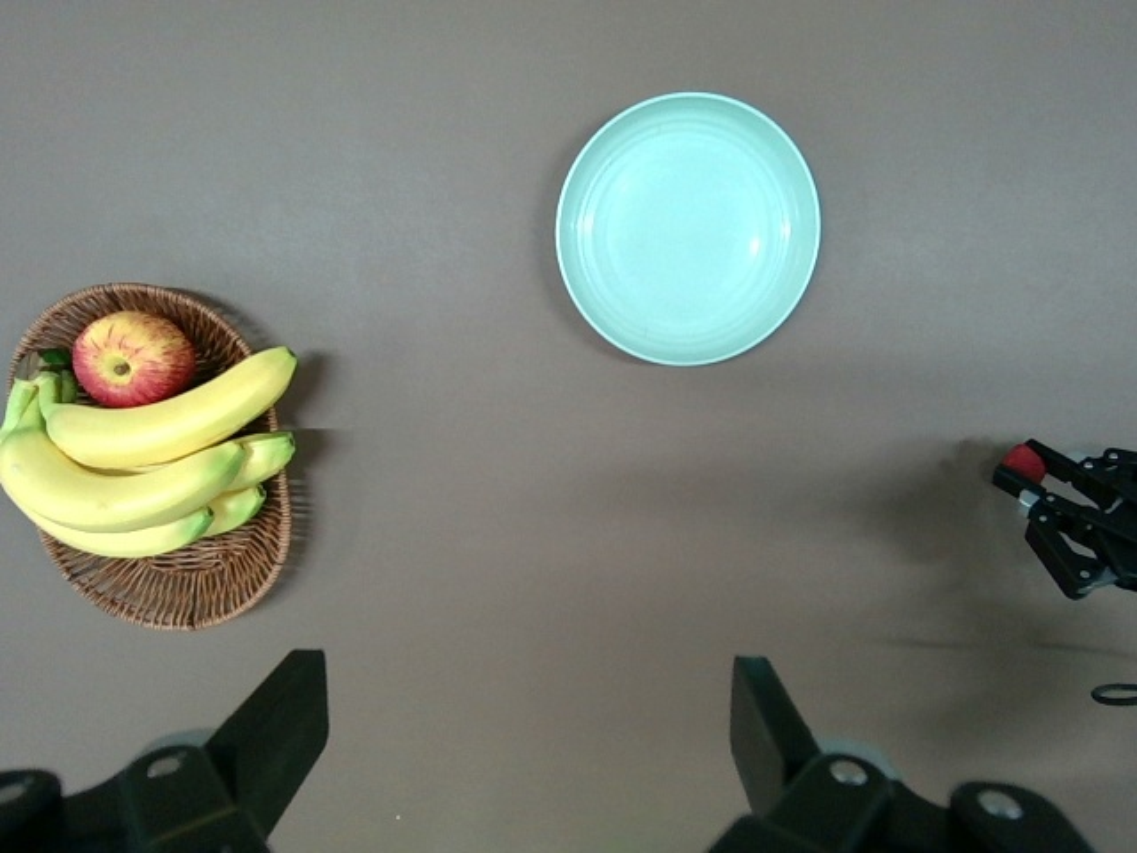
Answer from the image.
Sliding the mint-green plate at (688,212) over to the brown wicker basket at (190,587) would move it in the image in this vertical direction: down.
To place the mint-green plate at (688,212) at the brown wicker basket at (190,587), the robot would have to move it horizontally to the left in the image.
